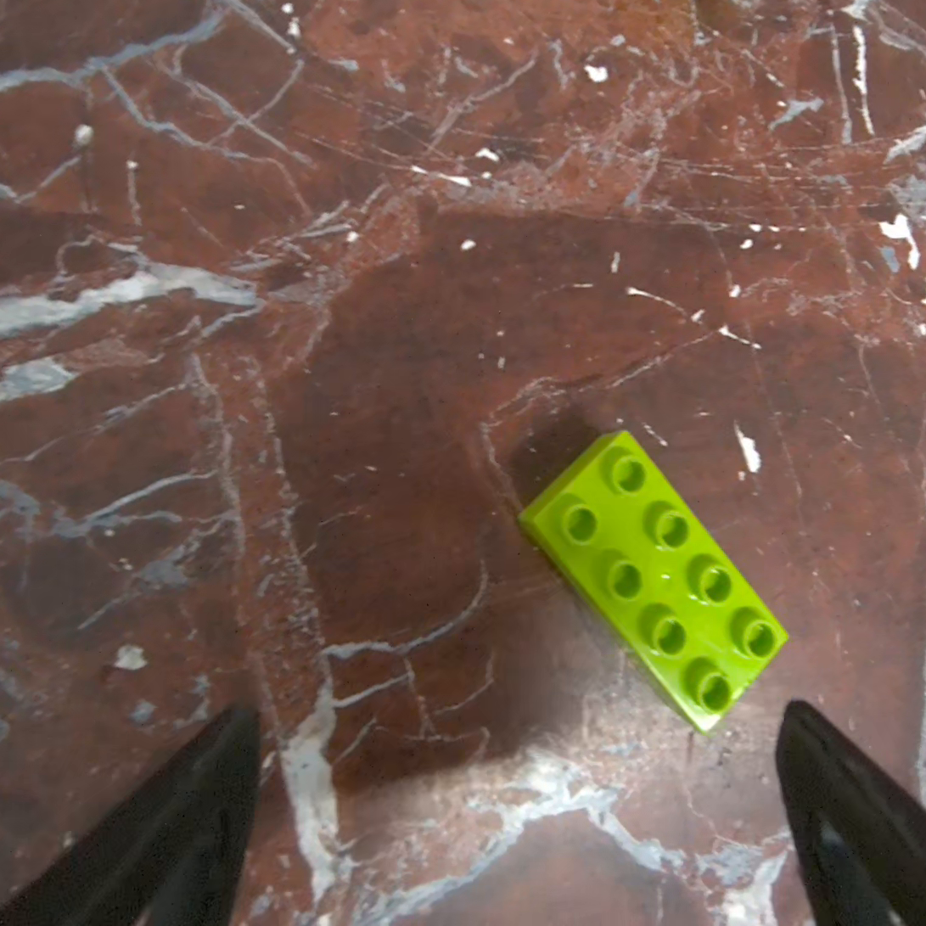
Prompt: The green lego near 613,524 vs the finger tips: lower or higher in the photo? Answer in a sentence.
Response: In the photo, the green lego near 613,524 appears higher than the finger tips.

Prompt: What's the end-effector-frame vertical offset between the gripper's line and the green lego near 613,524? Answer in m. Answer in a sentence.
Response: Aligning the fingers with the green lego near 613,524, as seen in the wrist camera, takes a vertical move of 0.005 metres up.

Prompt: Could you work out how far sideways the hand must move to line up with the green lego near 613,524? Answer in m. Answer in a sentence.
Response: Compared with the fingertips, the green lego near 613,524 sits off to the side by 0.024 metres right.

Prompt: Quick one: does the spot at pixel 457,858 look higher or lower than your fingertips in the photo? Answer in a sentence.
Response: The spot at pixel 457,858 is lower in the photo.

